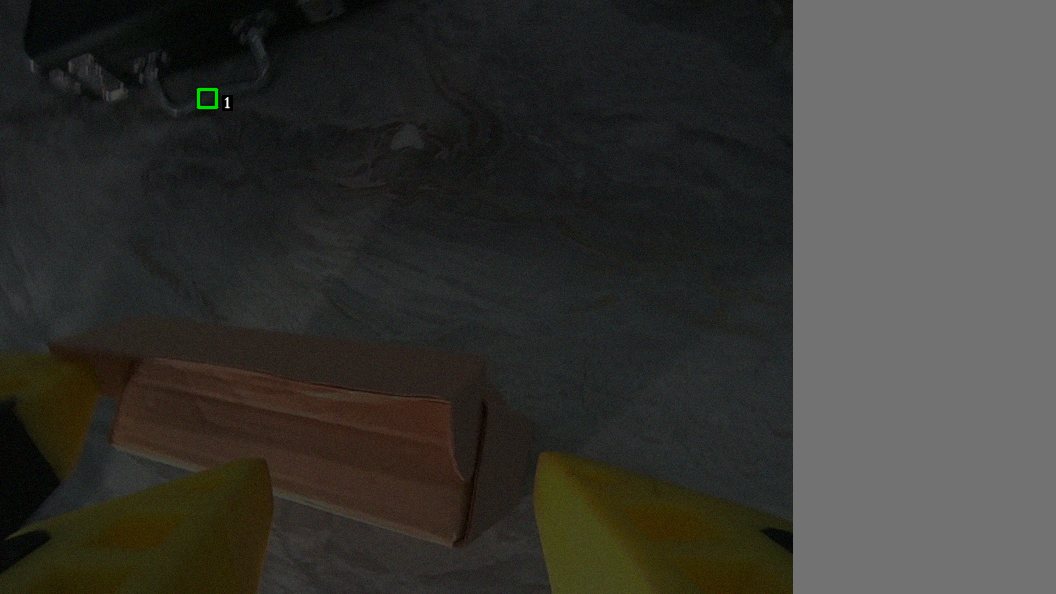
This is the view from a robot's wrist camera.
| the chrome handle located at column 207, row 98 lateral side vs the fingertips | left |
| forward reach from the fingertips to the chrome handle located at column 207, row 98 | 12.7 in |
